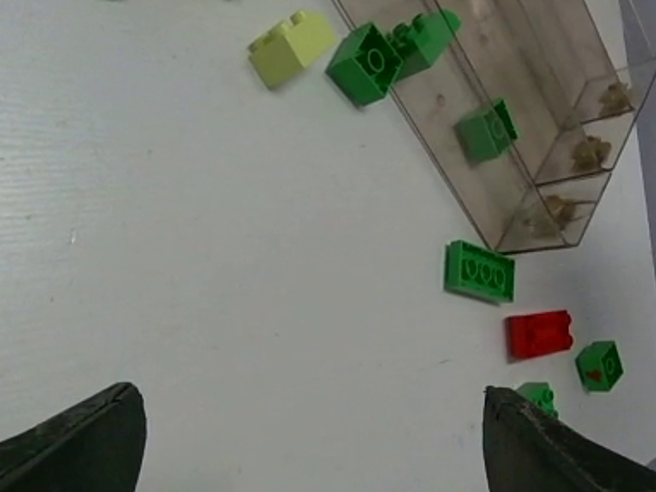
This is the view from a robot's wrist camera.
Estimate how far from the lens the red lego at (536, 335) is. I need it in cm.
49.0
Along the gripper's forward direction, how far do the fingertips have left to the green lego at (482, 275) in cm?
23.9
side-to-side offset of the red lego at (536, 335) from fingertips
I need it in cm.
right 15.1
